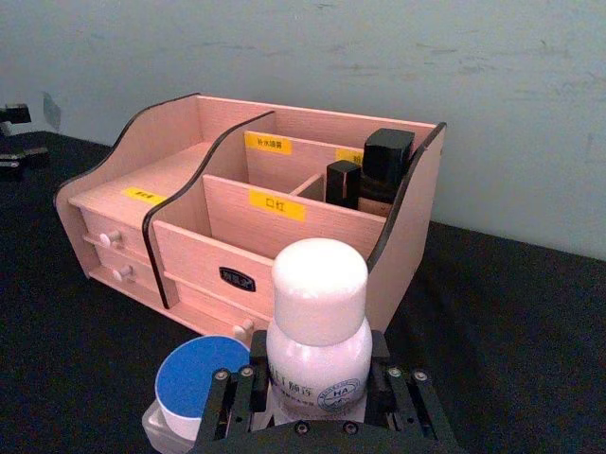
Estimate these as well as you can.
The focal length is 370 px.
How far back from the lens is the spot at (469, 433)? (in cm) Number only.
22.5
how much farther is the spot at (154, 61) compared to the spot at (191, 322)
(in cm) Number only.
24.9
Distance of the spot at (434, 72) from camera < 20 centimeters? Answer yes or no.
no
How far back from the lens is the spot at (251, 441)? (in cm) Number only.
9.9
Which has more distance from the camera: the spot at (311, 167) or the spot at (342, 306)?
spot at (311, 167)
